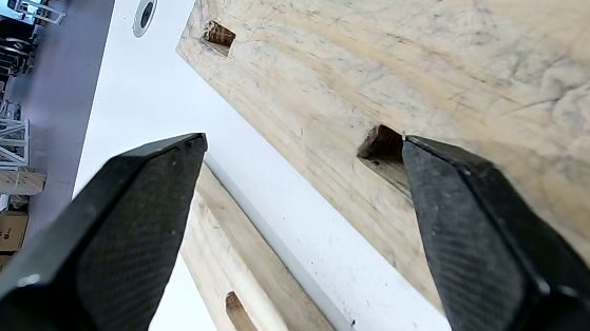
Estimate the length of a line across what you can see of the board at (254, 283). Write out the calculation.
Physical span ≈ 3.9 cm
Opposite edges: (212, 317), (282, 263)
Apparent span = √((282 − 212)² + (317 − 263)²) = 88 px
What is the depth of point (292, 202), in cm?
14.9
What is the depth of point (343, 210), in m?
0.104
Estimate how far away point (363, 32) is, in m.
0.111
